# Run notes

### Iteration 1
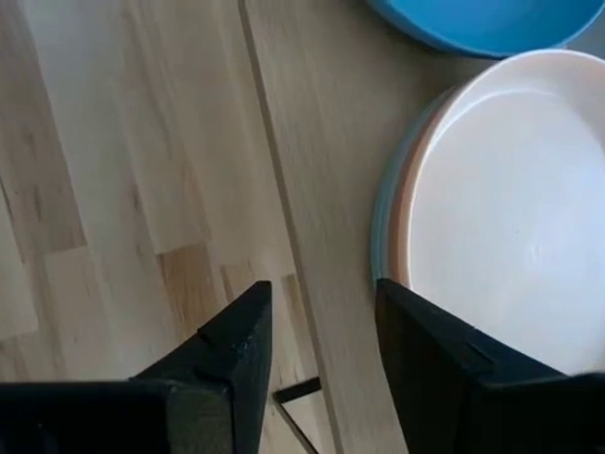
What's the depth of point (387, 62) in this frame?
20.9 centimeters
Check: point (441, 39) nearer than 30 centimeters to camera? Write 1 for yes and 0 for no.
1
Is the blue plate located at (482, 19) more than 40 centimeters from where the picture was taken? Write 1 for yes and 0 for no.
0

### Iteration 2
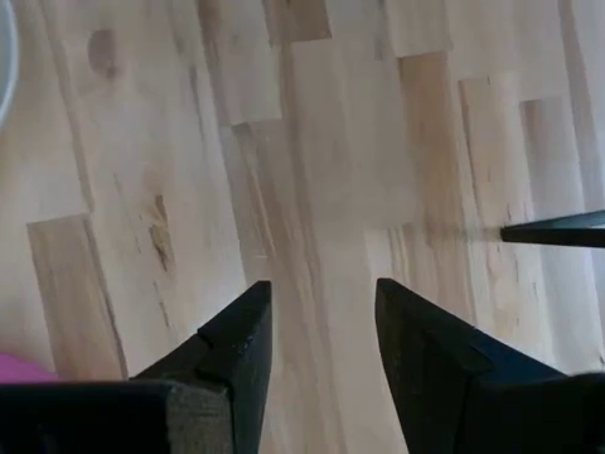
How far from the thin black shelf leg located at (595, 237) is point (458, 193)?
9.5 centimeters
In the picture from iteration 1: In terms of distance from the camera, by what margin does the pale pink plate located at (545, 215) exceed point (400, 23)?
2.9 centimeters
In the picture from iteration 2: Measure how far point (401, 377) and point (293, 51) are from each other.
24.9 centimeters
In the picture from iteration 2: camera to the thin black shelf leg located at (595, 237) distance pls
22.7 centimeters
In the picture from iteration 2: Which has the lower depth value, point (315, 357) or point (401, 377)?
point (401, 377)
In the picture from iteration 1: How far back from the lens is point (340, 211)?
19.9 centimeters
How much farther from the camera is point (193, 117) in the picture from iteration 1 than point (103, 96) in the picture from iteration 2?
5.8 centimeters
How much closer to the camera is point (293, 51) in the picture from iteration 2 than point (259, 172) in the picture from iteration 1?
5.6 centimeters
